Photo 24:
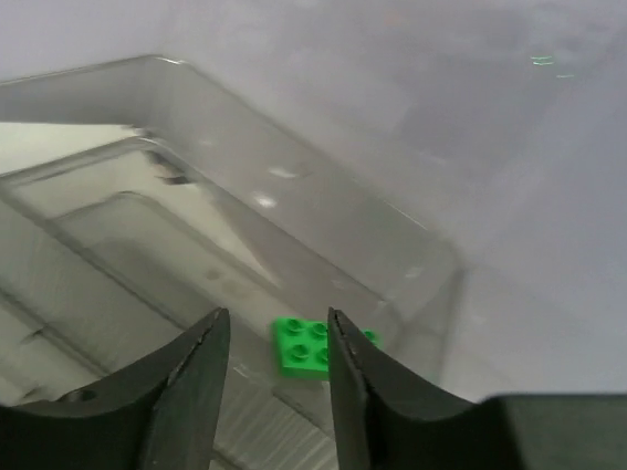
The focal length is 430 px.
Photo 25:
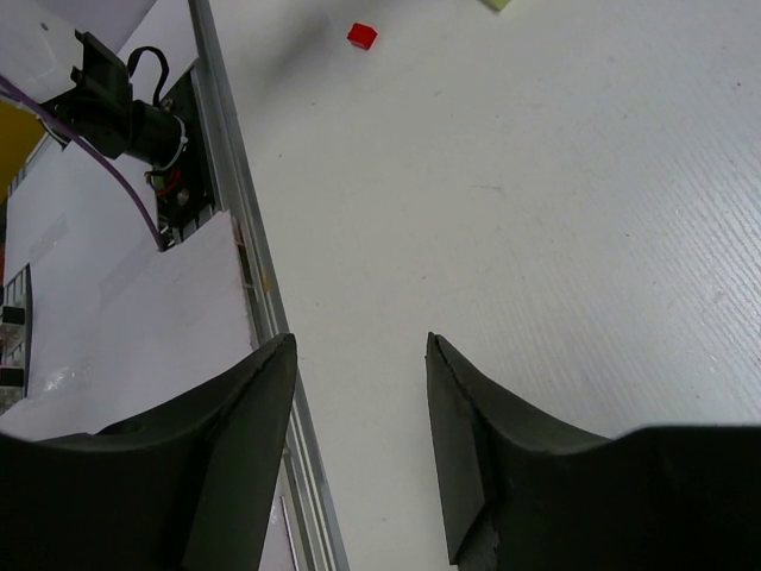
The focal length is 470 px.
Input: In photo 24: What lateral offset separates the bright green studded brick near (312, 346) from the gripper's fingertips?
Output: It's 15 mm right.
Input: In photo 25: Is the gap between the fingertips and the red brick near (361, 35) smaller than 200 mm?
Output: no
